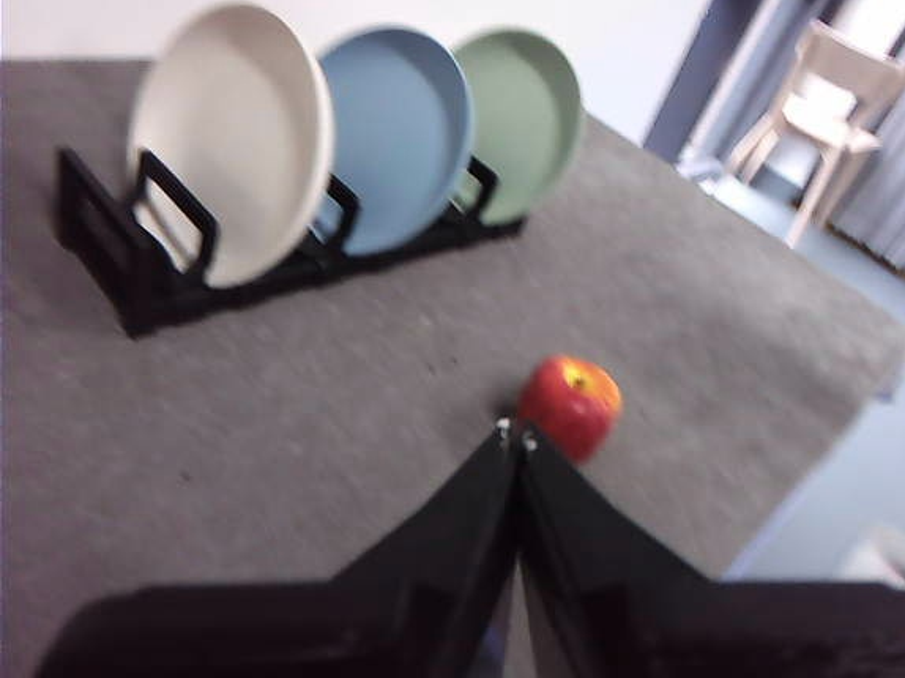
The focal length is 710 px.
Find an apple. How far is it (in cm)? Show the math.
Location: (569, 406)
Opposite edges: (533, 371), (609, 432)
Apparent span = sqrt((609 - 533)^2 + (432 - 371)^2) = 97 px
Actual span ≈ 6.8 cm
Distance = focal length * actual span / apparent span = 710 * 6.8 / 97 = 49.8 cm
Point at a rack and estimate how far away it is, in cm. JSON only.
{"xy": [111, 243], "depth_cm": 49.6}
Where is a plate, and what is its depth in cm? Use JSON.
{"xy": [232, 139], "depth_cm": 54.4}
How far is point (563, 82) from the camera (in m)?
0.695
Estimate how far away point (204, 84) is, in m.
0.548
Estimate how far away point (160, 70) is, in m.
0.546
